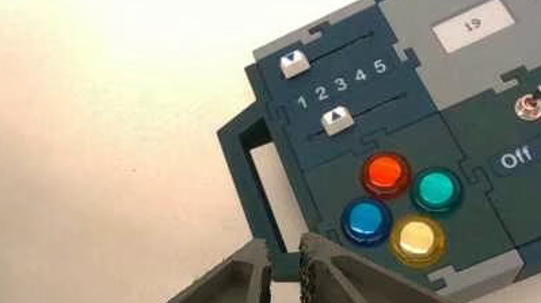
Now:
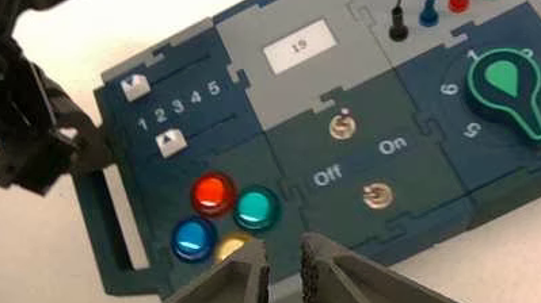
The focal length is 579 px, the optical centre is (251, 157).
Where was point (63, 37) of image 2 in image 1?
[151, 17]
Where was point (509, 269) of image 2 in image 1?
out of view
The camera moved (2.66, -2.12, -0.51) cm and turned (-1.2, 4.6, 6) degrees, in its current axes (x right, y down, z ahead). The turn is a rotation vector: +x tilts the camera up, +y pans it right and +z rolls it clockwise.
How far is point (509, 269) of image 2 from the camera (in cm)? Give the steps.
Same point in image 1: out of view, so can't triangulate
Depth by eye ~ 41.3 cm
